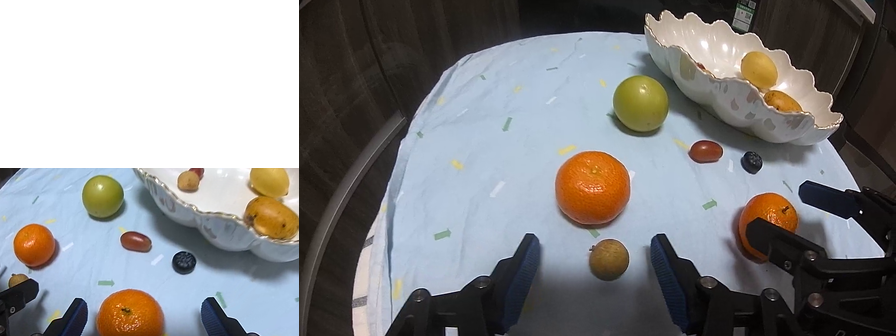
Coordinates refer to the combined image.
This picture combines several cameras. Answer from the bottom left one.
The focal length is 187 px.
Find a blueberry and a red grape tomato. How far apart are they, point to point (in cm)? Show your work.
Blueberry: at (184, 262), depth ≈ 16.3 cm
Red grape tomato: at (135, 241), depth ≈ 17.9 cm
Difference in the image plane ≈ 4.8 cm
Depth difference = 17.9 - 16.3 = 1.6 cm
Straight-line distance = √(difference in the image plane² + depth difference²) = √(4.8² + 1.6²) = 5.1 cm
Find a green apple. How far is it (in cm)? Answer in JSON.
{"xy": [102, 196], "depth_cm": 18.8}
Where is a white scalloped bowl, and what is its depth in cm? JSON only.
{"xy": [232, 235], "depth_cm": 12.0}
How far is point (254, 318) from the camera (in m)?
0.134
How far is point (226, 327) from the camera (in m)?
0.081
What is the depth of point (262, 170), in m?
0.197
